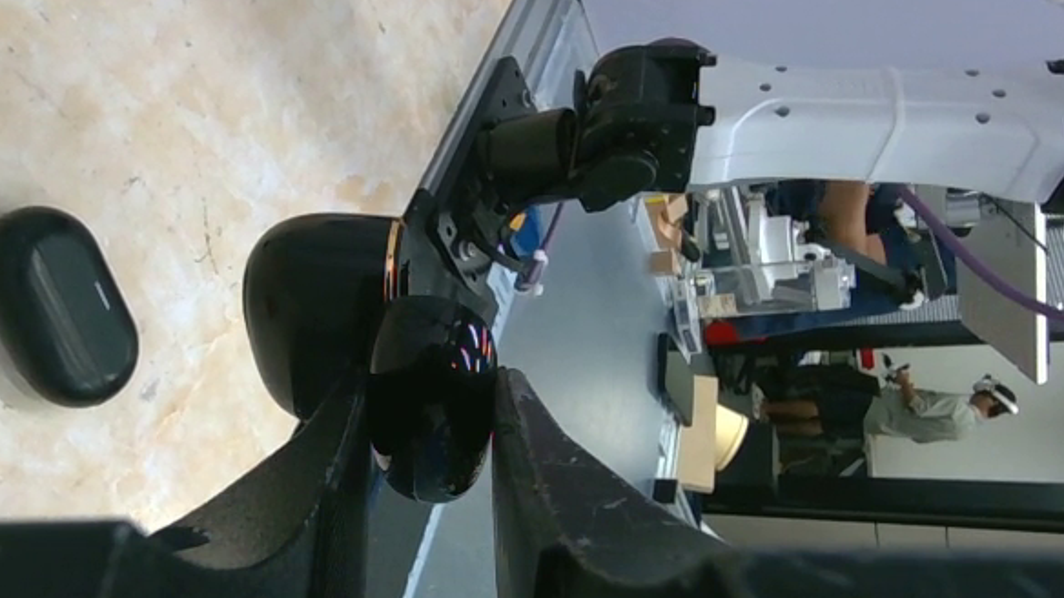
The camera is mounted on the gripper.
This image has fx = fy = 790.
the glossy black charging case z-depth (millimeters): 238
the glossy black charging case actual length (millimeters): 64
